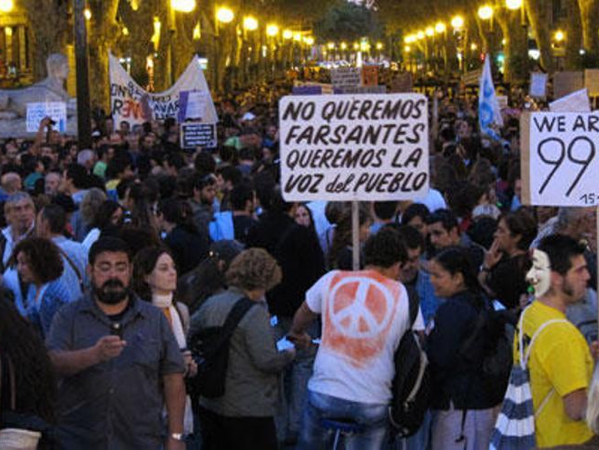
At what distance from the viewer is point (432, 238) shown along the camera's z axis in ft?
32.5

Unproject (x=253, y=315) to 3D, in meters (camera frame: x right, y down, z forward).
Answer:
(-0.23, 0.46, 7.70)

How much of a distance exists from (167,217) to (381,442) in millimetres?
3793

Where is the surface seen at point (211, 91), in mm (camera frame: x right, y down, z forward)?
(-3447, -5251, 59415)

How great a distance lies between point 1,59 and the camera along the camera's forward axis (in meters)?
54.7

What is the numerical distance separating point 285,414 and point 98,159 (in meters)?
10.1

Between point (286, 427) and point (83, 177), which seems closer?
point (286, 427)

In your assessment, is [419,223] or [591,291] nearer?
[591,291]

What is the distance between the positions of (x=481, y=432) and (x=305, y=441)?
880 millimetres

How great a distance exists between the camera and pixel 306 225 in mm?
10964

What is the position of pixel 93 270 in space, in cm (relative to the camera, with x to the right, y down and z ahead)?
(-97, 21, 706)

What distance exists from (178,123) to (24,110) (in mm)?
3207

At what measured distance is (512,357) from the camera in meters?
7.36

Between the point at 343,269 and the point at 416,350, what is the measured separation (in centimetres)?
235

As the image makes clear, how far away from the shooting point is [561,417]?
617 cm

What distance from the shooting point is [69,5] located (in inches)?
1488

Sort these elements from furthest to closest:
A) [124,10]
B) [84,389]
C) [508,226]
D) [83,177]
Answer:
[124,10] > [83,177] > [508,226] > [84,389]

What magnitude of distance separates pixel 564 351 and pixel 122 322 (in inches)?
79.4

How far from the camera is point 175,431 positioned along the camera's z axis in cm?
707

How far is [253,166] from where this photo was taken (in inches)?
647

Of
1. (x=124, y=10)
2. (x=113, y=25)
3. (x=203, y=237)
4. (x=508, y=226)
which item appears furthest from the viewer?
(x=124, y=10)

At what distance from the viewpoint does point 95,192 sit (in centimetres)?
1112

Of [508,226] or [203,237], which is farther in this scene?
[203,237]
